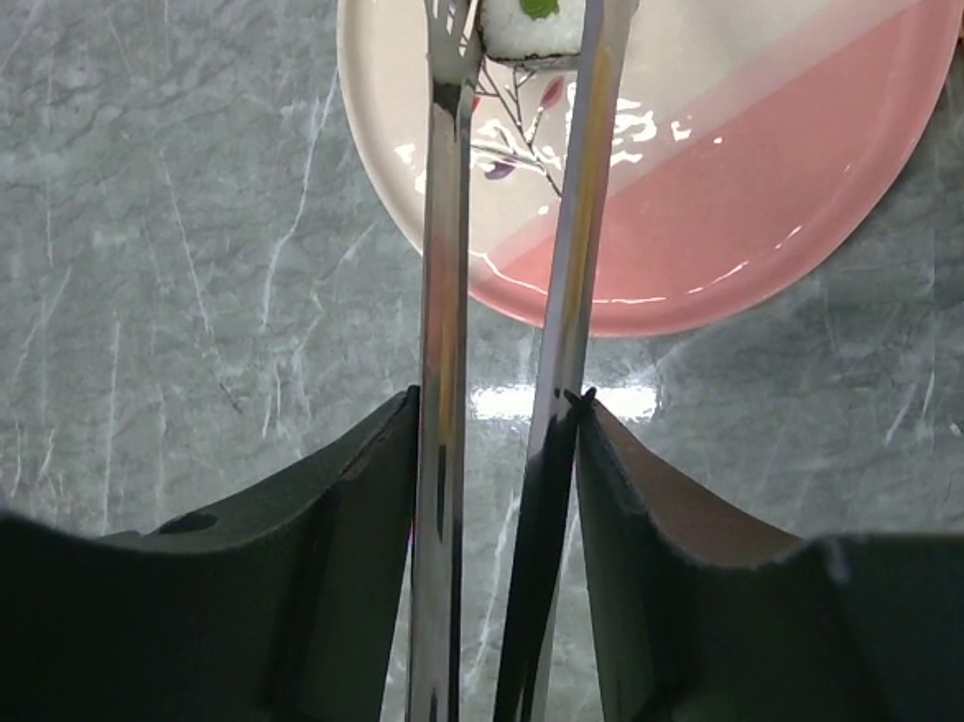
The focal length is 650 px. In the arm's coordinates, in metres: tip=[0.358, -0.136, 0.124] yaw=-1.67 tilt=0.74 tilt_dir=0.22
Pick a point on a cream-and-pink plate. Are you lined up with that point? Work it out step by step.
Cream-and-pink plate: at (787, 64)
Going straight down, the gripper lands at: (585, 330)
Error right in the picture ≈ 0.064 m
Error up in the picture ≈ 0.093 m
Picture right, in the arm's axes = (cos(yaw), sin(yaw)) = (cos(-1.67), sin(-1.67)) = (-0.099, -0.995)
Picture up, in the arm's axes = (-sin(yaw), cos(yaw)) = (0.995, -0.099)
Move = error right × picture right + error up × picture up = 0.064 × (-0.099, -0.995) + 0.093 × (0.995, -0.099) = (0.086, -0.073) m
Goal = tip + move = (0.358, -0.136) + (0.086, -0.073) = (0.444, -0.209) m
Distance to move = √(0.086² + (-0.073)²) = 0.113 m
Lined up (within 0.02 m)? 0.113 ≥ 0.02, so no
